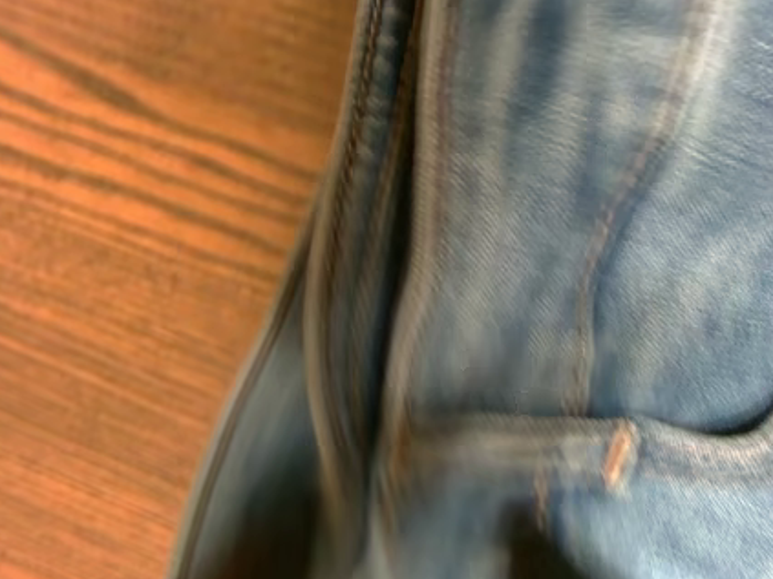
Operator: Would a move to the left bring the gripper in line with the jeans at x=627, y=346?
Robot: no
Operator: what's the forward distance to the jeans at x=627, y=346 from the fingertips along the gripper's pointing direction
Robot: 66 mm
